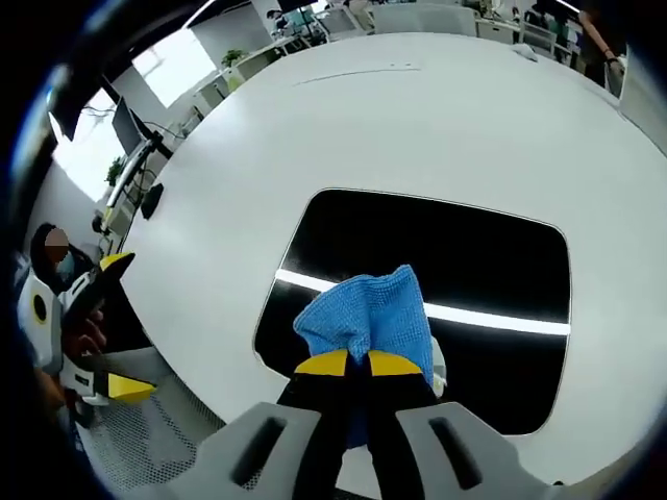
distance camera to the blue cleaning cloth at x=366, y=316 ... 11.3 centimetres.
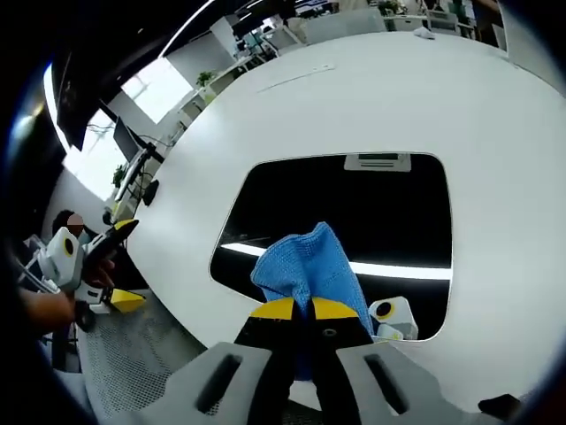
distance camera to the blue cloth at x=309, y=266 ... 11.7 centimetres.
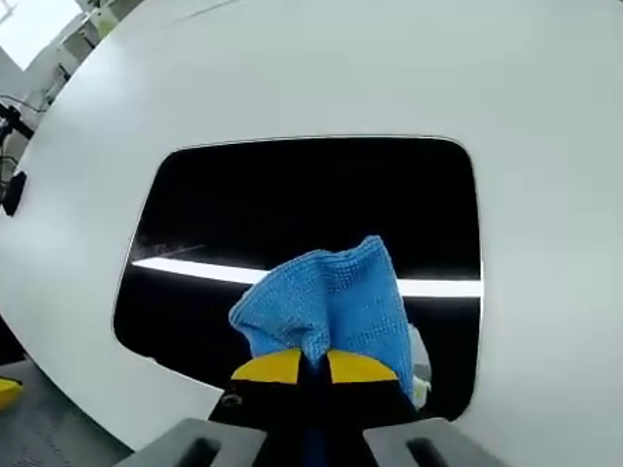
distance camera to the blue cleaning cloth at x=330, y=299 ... 11.8 centimetres.
